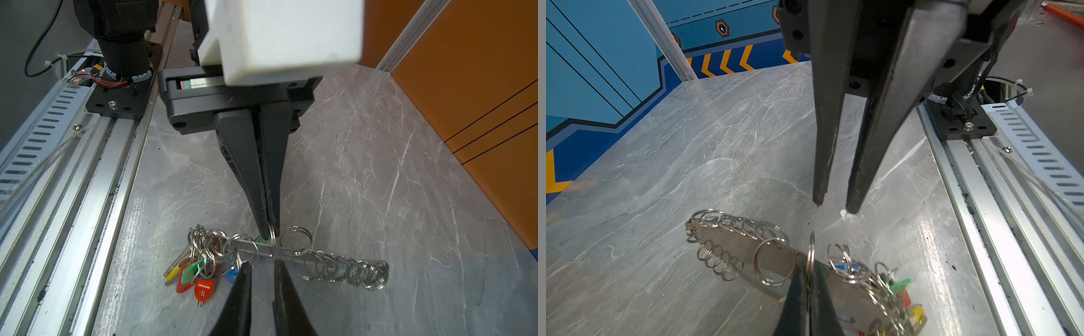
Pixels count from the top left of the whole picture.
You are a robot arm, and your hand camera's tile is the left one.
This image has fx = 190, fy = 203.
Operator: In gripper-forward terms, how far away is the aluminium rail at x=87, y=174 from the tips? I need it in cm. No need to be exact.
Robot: Looks like 14 centimetres.
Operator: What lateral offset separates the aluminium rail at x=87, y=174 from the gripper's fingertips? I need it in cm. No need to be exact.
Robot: Just about 21 centimetres to the left.
